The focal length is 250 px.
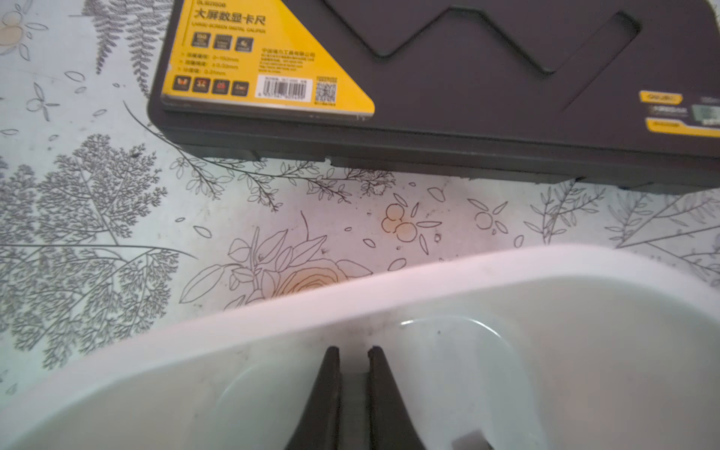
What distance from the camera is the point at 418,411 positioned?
96 millimetres

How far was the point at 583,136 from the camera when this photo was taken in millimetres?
100

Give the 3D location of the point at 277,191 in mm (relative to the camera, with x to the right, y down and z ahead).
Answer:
(-35, -11, 115)

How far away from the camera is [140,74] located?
0.124m

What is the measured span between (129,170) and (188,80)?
52mm

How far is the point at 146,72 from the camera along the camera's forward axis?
4.90 inches

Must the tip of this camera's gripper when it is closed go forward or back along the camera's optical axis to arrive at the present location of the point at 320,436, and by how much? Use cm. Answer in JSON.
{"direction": "back", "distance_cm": 3.6}

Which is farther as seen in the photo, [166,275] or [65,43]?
[65,43]

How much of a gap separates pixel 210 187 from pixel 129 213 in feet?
0.116

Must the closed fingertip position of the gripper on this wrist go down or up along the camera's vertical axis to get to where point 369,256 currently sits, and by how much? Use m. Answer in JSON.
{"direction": "up", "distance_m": 0.035}

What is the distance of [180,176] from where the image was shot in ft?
0.375

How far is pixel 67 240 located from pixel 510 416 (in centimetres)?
19.2

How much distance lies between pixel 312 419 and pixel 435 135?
0.094 metres

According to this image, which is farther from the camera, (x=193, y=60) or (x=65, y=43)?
(x=65, y=43)

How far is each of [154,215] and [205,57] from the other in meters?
0.065

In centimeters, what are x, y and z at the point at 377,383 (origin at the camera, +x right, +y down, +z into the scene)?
(0.6, 4.5, 7.4)

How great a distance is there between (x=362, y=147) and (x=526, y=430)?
0.392 ft

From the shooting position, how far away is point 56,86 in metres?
0.121

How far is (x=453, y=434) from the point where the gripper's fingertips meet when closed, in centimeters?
4.6

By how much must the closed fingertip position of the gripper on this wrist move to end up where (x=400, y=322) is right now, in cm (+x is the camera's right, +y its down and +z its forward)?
(1.9, -1.1, 0.8)

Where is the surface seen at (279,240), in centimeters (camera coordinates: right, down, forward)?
(-3.3, 0.9, 11.1)

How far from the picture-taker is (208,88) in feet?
0.312

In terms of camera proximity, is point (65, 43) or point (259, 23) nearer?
point (259, 23)

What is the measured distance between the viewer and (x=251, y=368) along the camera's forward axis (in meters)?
0.097

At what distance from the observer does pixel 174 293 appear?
0.104m
